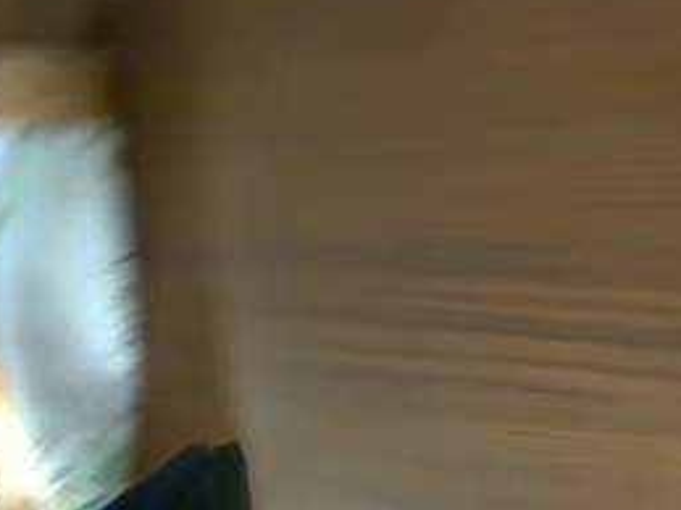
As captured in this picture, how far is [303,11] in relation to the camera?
1.006 ft

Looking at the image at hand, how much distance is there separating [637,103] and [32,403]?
0.807 ft

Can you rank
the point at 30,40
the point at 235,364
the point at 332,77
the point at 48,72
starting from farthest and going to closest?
the point at 30,40
the point at 235,364
the point at 48,72
the point at 332,77

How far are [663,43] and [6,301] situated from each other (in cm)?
25.1

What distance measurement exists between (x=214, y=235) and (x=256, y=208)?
2.4 cm

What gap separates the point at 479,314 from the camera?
11.31 inches

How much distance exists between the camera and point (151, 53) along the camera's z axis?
0.350 metres

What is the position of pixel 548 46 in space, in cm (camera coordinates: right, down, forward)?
(6.5, -6.5, 25.7)

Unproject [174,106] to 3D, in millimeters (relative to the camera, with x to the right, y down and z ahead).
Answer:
(-64, -59, 348)

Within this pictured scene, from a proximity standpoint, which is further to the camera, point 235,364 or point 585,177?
point 235,364

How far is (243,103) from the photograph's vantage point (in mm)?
329

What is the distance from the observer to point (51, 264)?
1.125 feet

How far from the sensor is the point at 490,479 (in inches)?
11.67

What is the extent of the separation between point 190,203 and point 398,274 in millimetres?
97

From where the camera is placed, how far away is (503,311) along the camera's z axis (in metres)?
0.282

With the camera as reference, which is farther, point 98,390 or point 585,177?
point 98,390

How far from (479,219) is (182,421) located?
16.5 centimetres

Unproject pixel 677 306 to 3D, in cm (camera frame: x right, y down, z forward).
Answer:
(10.2, 1.6, 24.8)

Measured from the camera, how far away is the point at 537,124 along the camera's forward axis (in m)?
0.264

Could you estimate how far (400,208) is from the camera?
0.977 feet

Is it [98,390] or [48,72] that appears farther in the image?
[98,390]

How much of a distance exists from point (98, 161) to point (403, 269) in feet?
0.417

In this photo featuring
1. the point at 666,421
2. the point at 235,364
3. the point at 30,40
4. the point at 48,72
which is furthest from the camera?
the point at 30,40
